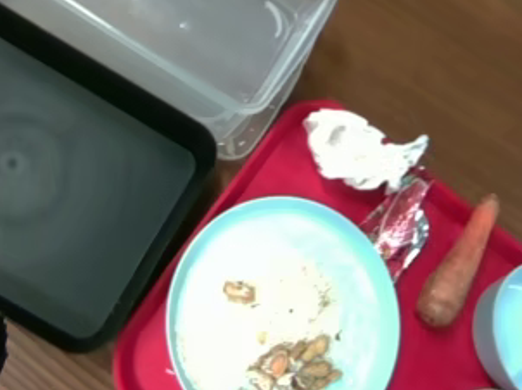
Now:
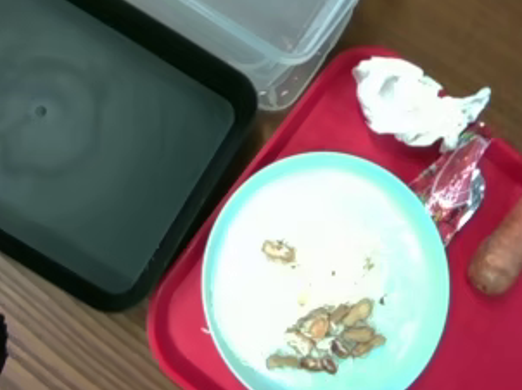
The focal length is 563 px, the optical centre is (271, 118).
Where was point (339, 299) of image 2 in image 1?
[297, 336]
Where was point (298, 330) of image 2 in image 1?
[259, 367]
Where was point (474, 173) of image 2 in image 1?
[418, 213]
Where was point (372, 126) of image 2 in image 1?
[323, 172]
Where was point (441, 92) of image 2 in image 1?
[384, 139]
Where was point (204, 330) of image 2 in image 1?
[169, 371]
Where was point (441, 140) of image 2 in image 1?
[386, 183]
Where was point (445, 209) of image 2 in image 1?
[392, 248]
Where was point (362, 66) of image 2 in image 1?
[311, 117]
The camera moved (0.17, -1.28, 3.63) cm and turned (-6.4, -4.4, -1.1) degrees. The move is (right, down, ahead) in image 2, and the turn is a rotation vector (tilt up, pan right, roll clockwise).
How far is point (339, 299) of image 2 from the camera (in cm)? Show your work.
In image 1: (297, 336)
Lens distortion: small
With the camera's turn undone = (297, 336) rotated by (6.4, 4.4, 1.1) degrees = (335, 268)
Parallax in y = 268 − 299 = -31 px
Pixels from centre = 268 − 118 = 150 px
Depth = (focal length × move down − pixels from centre × move ahead) ÷ parallax = (563 × (-1.28) − 150 × 3.63) ÷ (-31) = (-720.64 − 544.5) ÷ (-31) = -1265.14 ÷ (-31) = 40.8 cm
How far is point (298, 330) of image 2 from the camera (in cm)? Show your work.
In image 1: (259, 367)
Lens distortion: small
With the camera's turn undone = (259, 367) rotated by (6.4, 4.4, 1.1) degrees = (298, 295)
Parallax in y = 295 − 330 = -35 px
Pixels from centre = 295 − 118 = 177 px
Depth = (focal length × move down − pixels from centre × move ahead) ÷ parallax = (563 × (-1.28) − 177 × 3.63) ÷ (-35) = (-720.64 − 642.51) ÷ (-35) = -1363.15 ÷ (-35) = 38.9 cm
